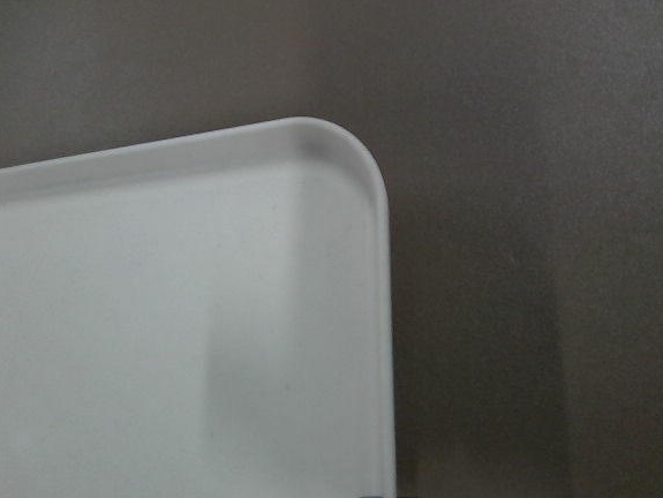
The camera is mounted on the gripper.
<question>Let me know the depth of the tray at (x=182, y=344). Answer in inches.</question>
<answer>Approx. 8 inches</answer>
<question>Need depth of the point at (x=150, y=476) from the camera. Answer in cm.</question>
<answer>Approx. 21 centimetres</answer>
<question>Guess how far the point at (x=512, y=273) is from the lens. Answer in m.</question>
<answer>Approx. 0.18 metres</answer>
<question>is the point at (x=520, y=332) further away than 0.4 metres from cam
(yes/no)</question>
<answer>No</answer>
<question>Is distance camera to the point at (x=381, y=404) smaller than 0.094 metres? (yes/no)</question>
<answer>No</answer>
